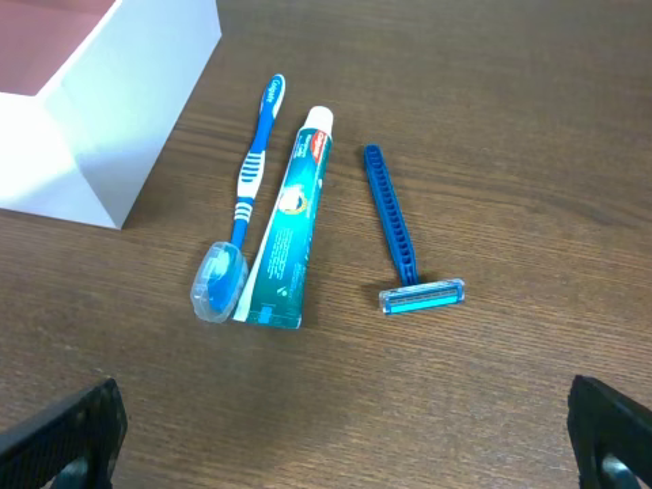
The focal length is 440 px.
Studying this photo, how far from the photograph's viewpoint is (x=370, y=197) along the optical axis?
0.887 feet

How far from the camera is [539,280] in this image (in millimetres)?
244

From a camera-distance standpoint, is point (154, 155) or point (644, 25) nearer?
point (154, 155)

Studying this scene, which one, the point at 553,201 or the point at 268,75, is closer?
the point at 553,201

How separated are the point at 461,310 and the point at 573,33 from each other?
0.301 m

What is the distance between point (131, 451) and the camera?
19.2 cm

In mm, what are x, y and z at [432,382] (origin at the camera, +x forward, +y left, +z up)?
(212, -52, -67)

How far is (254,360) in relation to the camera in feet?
0.704

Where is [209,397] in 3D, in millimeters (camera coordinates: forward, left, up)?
(205, 54, -71)

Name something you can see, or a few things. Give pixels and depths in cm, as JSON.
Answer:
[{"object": "toothbrush", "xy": [242, 204], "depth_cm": 25.4}, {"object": "toothpaste tube", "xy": [288, 223], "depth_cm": 23.8}, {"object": "blue razor", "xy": [397, 238], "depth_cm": 24.5}]

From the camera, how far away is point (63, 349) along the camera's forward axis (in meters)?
0.214

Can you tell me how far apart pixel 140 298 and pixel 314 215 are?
0.331 ft

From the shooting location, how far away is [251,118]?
0.302m

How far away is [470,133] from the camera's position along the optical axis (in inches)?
11.97

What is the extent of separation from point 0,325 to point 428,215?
23.4 centimetres

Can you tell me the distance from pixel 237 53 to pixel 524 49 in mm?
236

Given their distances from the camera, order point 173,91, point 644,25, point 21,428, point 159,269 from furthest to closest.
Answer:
point 644,25
point 173,91
point 159,269
point 21,428

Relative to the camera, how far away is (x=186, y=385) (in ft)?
0.680
